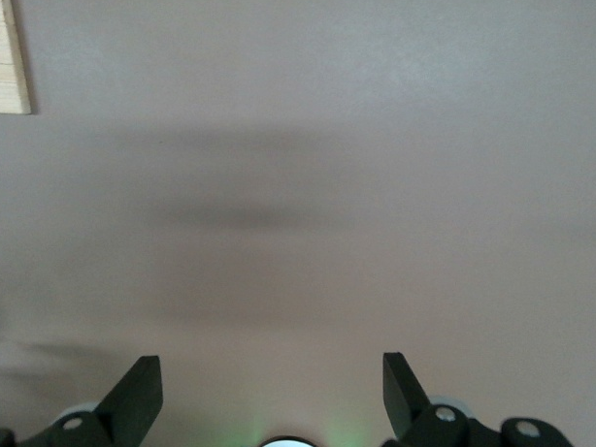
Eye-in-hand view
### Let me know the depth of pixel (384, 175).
50.5 centimetres

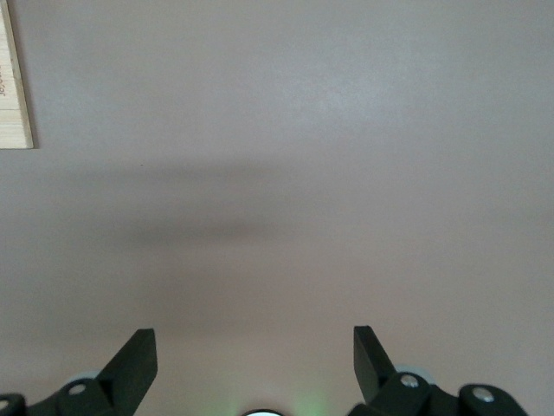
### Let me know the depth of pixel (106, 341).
66.6 centimetres

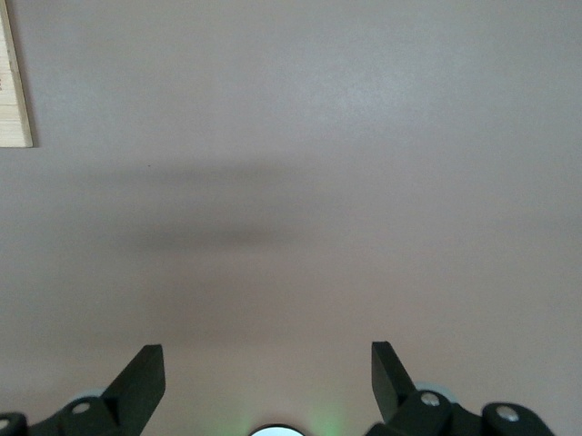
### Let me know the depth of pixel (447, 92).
52.7 centimetres

